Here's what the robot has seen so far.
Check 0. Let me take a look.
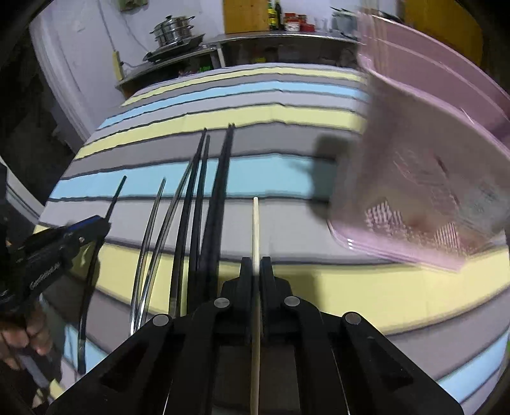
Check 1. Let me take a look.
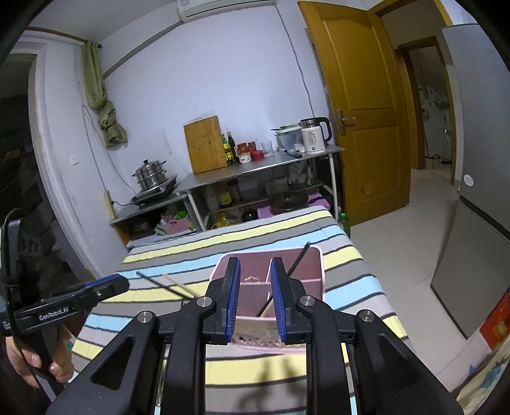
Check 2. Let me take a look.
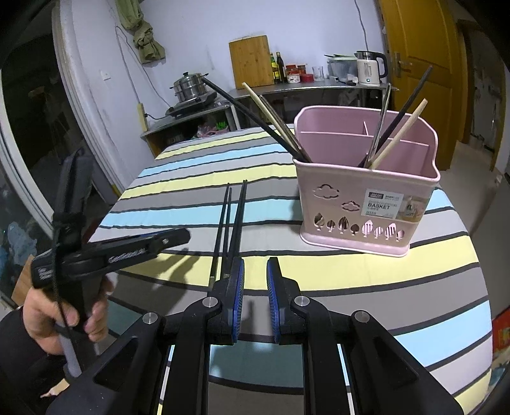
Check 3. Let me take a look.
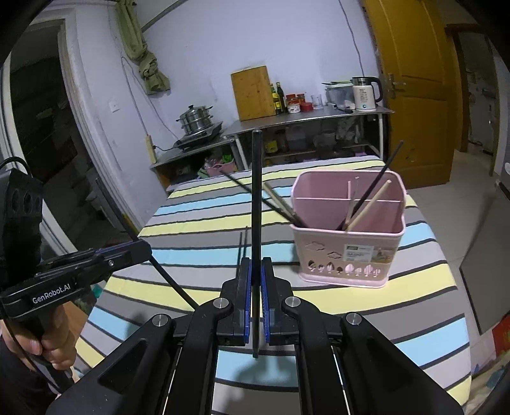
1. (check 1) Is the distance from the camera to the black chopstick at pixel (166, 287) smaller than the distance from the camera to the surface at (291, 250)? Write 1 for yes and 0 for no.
0
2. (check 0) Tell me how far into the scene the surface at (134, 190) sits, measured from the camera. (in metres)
0.189
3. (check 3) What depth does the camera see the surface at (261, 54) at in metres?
1.202
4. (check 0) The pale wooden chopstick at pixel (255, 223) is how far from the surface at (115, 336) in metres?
0.154
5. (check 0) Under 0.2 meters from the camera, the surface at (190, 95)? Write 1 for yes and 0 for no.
0
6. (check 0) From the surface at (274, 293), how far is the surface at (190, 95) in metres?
0.371
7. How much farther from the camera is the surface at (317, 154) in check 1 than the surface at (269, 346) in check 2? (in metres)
1.031
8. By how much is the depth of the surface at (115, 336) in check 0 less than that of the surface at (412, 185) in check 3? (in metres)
1.194
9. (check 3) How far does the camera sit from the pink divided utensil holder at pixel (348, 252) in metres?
0.221
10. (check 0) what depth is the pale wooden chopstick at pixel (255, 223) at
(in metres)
0.142
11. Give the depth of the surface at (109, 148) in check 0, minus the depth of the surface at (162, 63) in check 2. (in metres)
-0.957
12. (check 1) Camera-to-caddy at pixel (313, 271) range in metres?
0.264
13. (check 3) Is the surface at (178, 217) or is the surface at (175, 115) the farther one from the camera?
surface at (175, 115)
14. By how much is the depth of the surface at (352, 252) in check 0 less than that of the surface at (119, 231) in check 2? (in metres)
0.231
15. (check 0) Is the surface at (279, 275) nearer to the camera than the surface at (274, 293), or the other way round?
surface at (274, 293)
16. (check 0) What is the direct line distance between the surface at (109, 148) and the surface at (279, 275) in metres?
0.342
